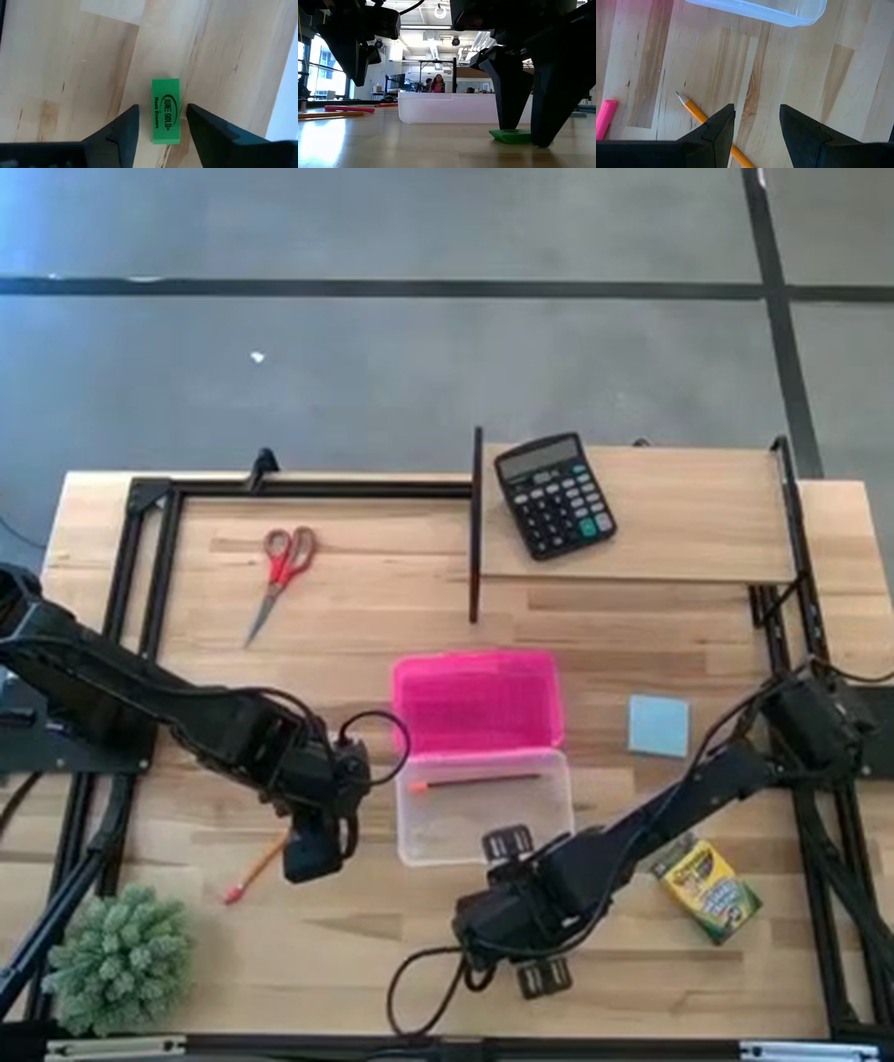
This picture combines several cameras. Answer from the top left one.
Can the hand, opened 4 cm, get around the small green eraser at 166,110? Yes
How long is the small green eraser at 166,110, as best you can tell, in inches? 1.6 in end to end.
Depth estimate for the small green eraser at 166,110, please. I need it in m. Around 0.095 m.
